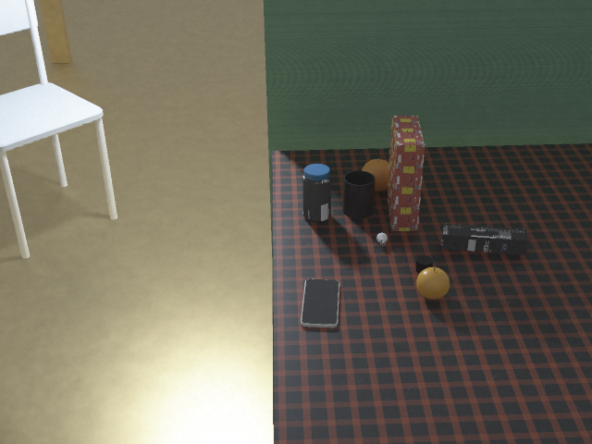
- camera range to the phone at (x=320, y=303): 153 centimeters
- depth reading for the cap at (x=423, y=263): 162 centimeters
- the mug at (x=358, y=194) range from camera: 178 centimeters
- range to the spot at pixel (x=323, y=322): 148 centimeters
